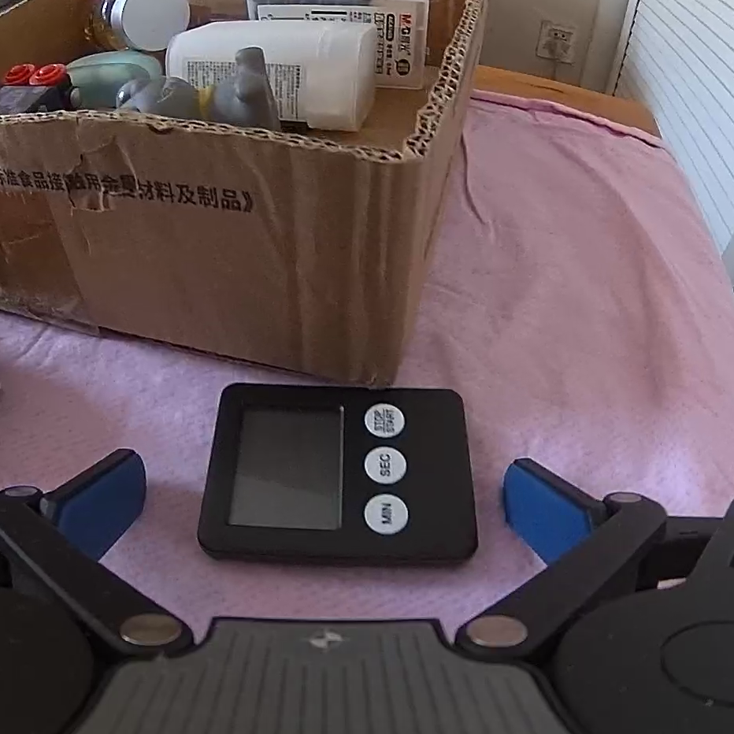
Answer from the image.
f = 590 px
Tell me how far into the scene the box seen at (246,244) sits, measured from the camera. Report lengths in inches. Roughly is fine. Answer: 5 in
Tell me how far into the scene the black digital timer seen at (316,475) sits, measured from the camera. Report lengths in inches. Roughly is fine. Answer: 6 in
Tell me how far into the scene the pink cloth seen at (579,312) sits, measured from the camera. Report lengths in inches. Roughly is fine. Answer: 8 in
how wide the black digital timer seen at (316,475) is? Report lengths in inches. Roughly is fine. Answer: 3 in
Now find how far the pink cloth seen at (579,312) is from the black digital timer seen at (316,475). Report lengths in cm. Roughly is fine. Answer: 12 cm
